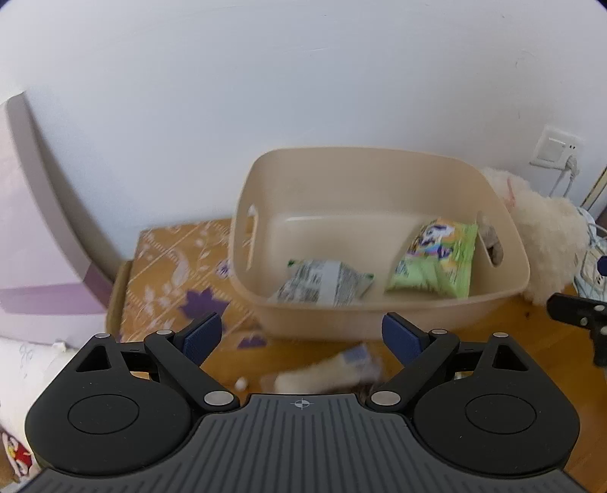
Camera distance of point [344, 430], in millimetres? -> approximately 43 millimetres
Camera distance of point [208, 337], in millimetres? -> approximately 107 millimetres
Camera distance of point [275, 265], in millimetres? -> approximately 345 millimetres
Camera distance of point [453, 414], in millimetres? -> approximately 40 millimetres
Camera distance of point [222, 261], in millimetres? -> approximately 363 millimetres
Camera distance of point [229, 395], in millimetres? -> approximately 56 millimetres
